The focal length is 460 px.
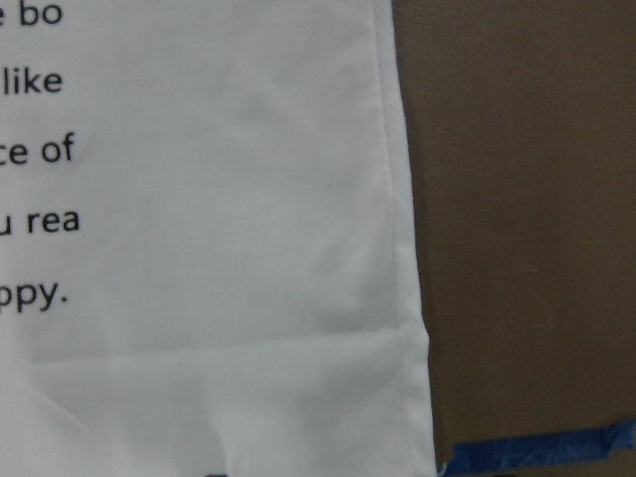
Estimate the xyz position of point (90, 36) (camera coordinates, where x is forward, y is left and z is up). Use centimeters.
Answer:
(14.5, 7.2, 6.3)

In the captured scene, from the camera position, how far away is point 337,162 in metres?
0.14

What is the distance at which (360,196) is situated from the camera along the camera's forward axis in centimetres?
14.1

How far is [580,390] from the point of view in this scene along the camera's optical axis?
0.453ft

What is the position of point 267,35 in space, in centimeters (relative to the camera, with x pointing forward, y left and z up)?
(14.3, 1.6, 6.3)

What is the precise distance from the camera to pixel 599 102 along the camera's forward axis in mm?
139

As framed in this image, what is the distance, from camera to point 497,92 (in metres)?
0.14

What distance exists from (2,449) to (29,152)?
93 millimetres

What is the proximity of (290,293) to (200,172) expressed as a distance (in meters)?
0.05

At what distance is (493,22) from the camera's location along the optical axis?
0.463 feet

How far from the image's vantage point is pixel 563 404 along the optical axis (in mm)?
138

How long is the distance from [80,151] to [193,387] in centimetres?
8.1

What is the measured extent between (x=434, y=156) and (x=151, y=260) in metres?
0.09

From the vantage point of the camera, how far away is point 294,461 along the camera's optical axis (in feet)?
0.46

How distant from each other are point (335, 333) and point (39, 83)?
0.12m

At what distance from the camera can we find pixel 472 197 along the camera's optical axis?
0.14m

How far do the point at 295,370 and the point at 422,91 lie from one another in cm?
9.4

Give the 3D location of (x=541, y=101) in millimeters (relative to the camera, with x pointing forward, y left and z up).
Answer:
(140, -68, 41)
